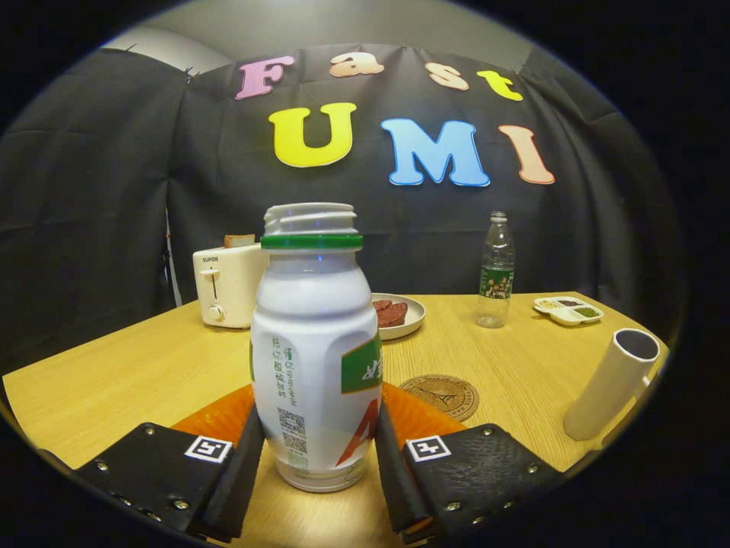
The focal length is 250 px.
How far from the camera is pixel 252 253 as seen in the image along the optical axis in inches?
15.69

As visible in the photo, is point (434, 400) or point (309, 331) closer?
point (309, 331)

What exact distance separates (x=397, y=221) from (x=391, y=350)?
535 mm

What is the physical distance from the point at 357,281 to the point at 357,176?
75.5 cm

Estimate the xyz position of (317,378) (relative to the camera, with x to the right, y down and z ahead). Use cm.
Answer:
(-1.5, 4.1, 7.7)

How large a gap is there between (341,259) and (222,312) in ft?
1.234

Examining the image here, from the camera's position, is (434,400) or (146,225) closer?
(434,400)

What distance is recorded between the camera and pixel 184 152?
63.2 centimetres

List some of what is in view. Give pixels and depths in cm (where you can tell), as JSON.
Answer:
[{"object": "cup", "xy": [610, 384]}, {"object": "coaster", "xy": [439, 396], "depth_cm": 21.4}, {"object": "bottle", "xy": [315, 358], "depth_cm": 7.7}]

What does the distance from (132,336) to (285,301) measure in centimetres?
47.2

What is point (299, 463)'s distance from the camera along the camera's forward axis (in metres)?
0.084

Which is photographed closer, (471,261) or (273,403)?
(273,403)

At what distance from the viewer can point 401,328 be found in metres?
0.360

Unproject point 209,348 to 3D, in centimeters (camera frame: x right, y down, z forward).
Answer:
(-23.1, 13.0, 30.8)

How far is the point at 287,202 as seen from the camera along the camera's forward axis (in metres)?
0.758

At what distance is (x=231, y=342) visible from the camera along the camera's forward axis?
34.2 centimetres

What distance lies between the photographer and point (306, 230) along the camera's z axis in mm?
83

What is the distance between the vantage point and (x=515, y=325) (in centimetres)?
41.3
